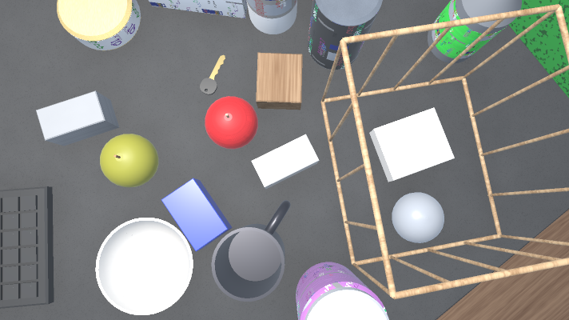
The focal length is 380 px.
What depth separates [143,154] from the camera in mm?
416

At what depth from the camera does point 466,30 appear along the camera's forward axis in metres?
0.401

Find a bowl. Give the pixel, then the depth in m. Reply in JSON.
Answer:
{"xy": [144, 266], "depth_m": 0.443}

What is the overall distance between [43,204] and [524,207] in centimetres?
56.5

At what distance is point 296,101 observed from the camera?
1.434ft

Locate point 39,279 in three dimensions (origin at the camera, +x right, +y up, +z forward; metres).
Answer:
(-0.270, -0.132, 0.432)

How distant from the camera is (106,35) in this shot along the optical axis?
44.8cm

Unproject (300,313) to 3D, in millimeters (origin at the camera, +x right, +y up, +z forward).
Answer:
(14, -130, 322)

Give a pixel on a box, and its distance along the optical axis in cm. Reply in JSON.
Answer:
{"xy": [411, 145], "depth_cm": 43.8}

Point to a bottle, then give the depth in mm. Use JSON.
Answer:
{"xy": [477, 2], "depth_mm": 374}

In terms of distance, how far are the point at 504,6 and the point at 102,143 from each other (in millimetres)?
460

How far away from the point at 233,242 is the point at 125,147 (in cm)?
15.7

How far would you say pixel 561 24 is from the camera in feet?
0.988

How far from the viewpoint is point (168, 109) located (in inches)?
18.53

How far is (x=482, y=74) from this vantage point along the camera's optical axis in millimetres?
475

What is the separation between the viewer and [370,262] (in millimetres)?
440

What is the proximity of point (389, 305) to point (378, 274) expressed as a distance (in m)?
0.038
